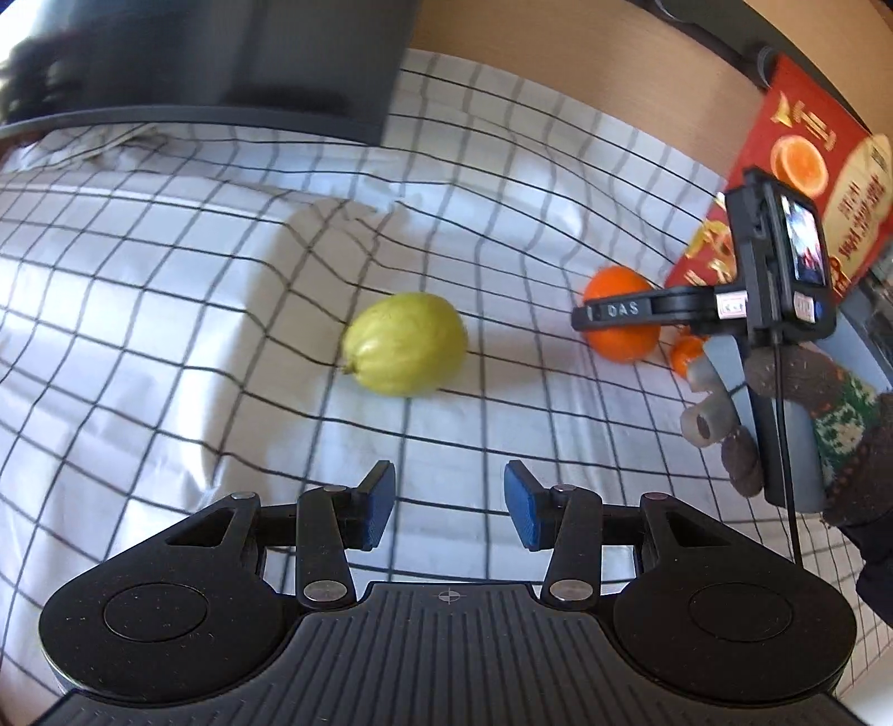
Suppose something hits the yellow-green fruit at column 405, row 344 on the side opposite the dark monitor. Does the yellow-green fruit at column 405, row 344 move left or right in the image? left
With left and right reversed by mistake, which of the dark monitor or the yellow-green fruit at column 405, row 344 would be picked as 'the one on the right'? the dark monitor
